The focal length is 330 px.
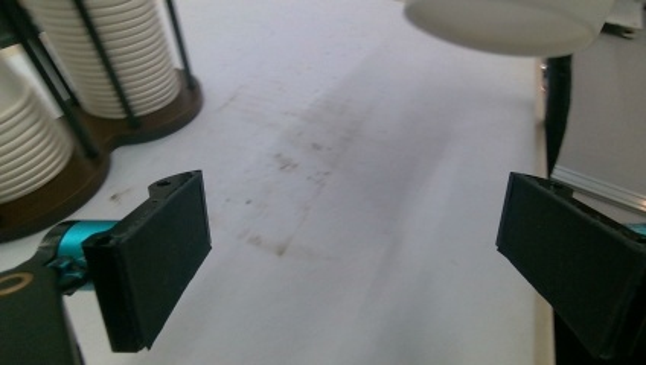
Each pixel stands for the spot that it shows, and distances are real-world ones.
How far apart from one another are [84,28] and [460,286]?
268 millimetres

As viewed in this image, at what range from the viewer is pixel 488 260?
0.200m

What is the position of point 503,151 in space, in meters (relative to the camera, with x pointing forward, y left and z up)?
(0.277, -0.151, 0.026)

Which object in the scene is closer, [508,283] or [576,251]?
[576,251]

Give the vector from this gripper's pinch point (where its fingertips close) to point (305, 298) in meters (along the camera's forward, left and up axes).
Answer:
(0.064, 0.019, -0.055)

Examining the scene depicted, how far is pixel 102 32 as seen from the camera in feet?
0.699

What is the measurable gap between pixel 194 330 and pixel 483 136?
0.875 ft

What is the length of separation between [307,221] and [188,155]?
0.108m

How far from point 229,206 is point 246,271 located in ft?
0.166

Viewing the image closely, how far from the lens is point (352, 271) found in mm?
190

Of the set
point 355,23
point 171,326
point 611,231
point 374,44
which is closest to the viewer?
point 611,231

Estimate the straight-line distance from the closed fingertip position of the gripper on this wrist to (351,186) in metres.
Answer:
0.124

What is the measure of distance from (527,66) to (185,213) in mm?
443

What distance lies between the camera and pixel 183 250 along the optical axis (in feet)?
0.276

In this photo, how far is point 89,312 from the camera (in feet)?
0.544

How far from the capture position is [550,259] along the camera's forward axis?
0.265 feet

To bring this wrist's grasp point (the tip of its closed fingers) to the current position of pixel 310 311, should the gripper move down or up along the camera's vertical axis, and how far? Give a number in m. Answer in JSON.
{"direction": "down", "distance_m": 0.060}

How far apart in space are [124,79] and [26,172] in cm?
8.6

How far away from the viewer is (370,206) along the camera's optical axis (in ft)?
0.739

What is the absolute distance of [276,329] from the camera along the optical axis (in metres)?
0.165

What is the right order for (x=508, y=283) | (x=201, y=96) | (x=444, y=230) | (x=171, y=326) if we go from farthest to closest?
(x=201, y=96) → (x=444, y=230) → (x=508, y=283) → (x=171, y=326)

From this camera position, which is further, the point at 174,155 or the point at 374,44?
the point at 374,44

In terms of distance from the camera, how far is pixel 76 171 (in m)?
0.217

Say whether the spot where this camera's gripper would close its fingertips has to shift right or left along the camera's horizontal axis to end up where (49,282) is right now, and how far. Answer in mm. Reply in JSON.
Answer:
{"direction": "left", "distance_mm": 59}

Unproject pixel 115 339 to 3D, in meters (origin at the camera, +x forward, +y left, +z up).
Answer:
(0.067, 0.043, -0.032)

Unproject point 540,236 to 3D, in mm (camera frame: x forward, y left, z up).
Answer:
(84, -56, -14)

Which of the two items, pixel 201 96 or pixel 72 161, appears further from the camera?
pixel 201 96
